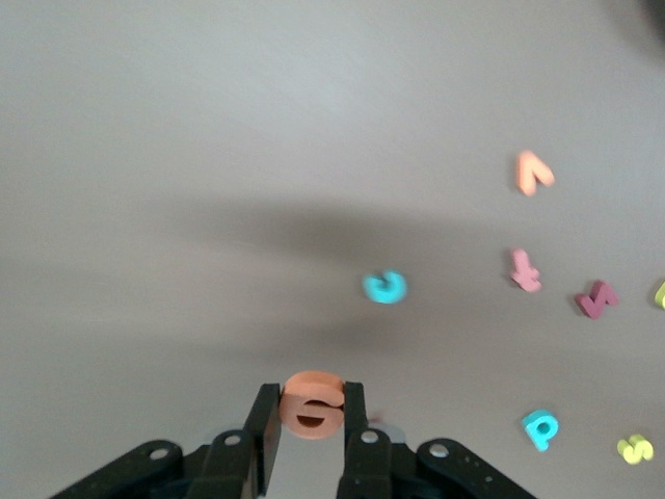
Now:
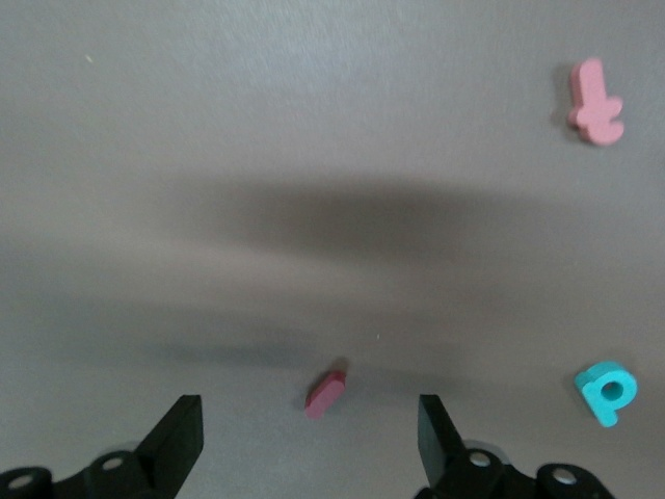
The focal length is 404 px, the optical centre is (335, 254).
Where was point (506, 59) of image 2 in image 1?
[480, 245]
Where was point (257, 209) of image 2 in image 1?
[335, 319]
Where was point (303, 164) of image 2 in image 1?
[365, 296]
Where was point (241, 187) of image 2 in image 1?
[327, 307]
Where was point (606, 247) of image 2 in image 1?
[537, 343]
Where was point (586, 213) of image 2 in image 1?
[525, 324]
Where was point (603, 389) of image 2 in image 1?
[538, 427]
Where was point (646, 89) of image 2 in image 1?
[555, 261]
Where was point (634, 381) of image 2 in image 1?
[556, 422]
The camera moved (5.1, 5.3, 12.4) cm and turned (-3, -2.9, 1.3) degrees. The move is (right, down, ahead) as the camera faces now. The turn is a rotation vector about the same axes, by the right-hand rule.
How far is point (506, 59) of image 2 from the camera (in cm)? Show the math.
Same point in image 1: (480, 245)
Lens distortion: small
Without the rotation = (480, 245) rotated by (3, 2.9, -1.3) degrees = (503, 220)
Parallax in y = 220 - 59 = 161 px
Pixels from centre = 220 - 254 = -34 px
Depth = (focal length × move down - pixels from centre × move ahead) / parallax = (404 × 5.3 - (-34) × 12.4) / 161 = (2141.2 - (-421.6)) / 161 = 2562.8 / 161 = 15.9 cm
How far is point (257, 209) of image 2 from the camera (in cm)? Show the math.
Same point in image 1: (335, 319)
Lens distortion: small
Without the rotation = (335, 319) rotated by (3, 2.9, -1.3) degrees = (357, 297)
Parallax in x = 357 - 257 = 100 px
Pixels from centre = 357 - 335 = 22 px
Depth = (focal length × move right - pixels from centre × move ahead) / parallax = (404 × 5.1 - 22 × 12.4) / 100 = (2060.4 - 272.8) / 100 = 1787.6 / 100 = 17.9 cm
